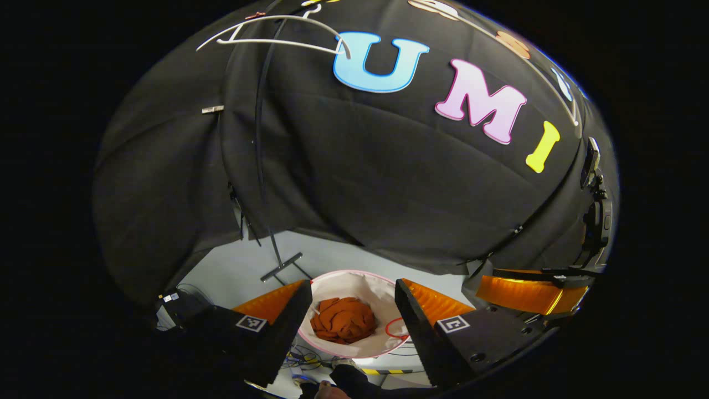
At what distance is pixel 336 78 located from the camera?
1.403 ft

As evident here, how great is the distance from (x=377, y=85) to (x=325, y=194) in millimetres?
544

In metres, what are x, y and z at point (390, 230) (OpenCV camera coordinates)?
(0.184, 0.156, 0.854)

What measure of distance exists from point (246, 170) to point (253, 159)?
8.9 cm

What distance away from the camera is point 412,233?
2.735 ft

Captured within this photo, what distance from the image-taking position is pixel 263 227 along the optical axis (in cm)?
103.6

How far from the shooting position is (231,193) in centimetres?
84.3

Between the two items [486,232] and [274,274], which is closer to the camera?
[486,232]

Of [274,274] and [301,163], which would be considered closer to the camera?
[301,163]

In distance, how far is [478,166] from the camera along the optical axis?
52.2 cm

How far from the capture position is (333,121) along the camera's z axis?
1.754 ft

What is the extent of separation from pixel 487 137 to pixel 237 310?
72.6 centimetres

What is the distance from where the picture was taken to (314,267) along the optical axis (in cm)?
104.3

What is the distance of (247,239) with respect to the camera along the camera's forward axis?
3.565ft

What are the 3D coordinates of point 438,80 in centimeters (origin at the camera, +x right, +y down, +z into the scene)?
(26.1, -42.8, 37.2)

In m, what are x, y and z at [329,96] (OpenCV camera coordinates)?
(-0.077, -0.386, 0.472)

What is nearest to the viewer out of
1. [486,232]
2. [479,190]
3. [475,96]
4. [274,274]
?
[475,96]

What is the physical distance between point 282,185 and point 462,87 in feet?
2.933

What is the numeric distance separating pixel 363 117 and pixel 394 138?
0.130 m

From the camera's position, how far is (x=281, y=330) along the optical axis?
2.51 inches

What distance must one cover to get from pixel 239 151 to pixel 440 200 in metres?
0.902

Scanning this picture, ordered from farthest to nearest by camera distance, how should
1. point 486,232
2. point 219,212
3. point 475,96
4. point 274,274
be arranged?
point 274,274 > point 219,212 > point 486,232 > point 475,96
